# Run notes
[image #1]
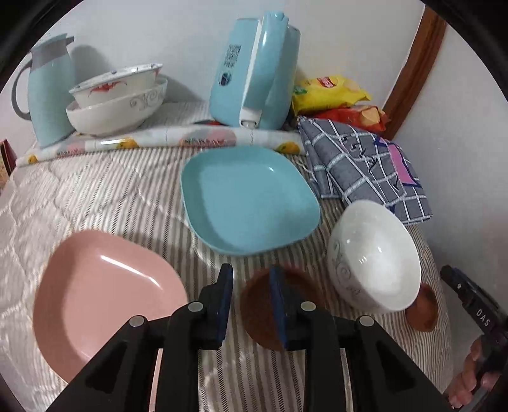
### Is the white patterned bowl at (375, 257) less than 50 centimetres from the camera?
yep

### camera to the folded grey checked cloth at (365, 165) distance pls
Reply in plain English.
Estimated at 26 centimetres.

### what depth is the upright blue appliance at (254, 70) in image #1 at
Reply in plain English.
Depth: 18 centimetres.

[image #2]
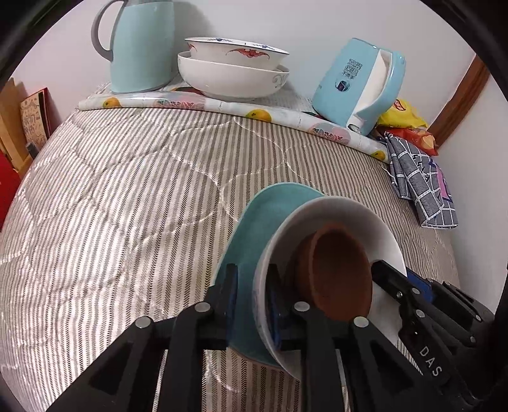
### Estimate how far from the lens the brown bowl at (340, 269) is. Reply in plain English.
Looks like 12 centimetres.

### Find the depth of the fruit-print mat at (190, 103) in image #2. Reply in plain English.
24 centimetres from the camera.

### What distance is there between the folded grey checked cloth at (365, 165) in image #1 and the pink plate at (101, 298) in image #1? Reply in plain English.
Straight line: 38 centimetres.

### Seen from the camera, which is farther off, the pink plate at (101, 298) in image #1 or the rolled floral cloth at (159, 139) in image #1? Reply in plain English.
I'd go with the rolled floral cloth.

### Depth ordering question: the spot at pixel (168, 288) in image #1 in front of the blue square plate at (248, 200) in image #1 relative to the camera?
yep

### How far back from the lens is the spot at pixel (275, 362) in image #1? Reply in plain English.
13 centimetres from the camera.

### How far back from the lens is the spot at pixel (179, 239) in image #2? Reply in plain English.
Looks like 16 centimetres.

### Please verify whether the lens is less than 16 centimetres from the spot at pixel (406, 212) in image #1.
nope

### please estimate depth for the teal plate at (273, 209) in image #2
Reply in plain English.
The teal plate at (273, 209) in image #2 sits about 14 centimetres away.

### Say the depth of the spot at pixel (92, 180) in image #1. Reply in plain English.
About 20 centimetres.

